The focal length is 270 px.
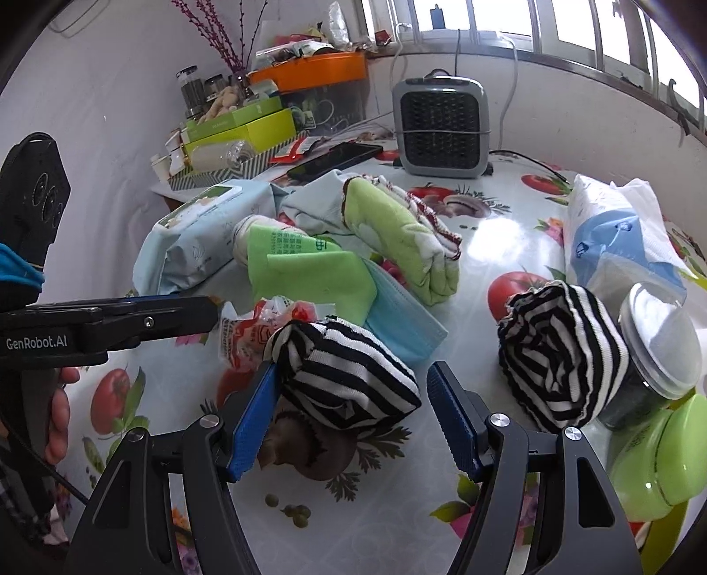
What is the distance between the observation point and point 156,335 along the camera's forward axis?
0.319ft

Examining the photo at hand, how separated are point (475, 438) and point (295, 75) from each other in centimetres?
68.2

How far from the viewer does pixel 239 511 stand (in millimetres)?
99

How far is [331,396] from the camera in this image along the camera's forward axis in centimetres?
10.5

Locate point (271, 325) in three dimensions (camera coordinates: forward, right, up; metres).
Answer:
(0.128, -0.038, -0.014)

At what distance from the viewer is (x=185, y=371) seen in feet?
0.549

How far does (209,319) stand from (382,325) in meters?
0.092

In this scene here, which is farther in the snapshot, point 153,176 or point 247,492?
point 153,176

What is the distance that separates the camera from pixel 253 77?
1.656 feet

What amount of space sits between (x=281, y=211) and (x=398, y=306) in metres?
0.193

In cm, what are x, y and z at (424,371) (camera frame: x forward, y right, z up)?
(14.4, 4.1, -4.2)

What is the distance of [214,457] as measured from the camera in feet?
0.198

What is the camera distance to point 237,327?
0.135 m

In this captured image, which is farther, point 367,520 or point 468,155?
point 468,155

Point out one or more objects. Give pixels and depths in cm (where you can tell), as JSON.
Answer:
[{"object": "crumpled red-and-white bag", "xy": [261, 327], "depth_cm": 12.9}, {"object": "grey heater", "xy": [442, 128], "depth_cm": 26.4}, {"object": "rolled black-and-white striped sock", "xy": [349, 376], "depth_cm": 10.6}, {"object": "tissue pack", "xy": [619, 239]}]

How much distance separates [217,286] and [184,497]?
0.181 meters

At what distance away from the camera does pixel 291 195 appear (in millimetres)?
251

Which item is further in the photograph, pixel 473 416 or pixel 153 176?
pixel 153 176
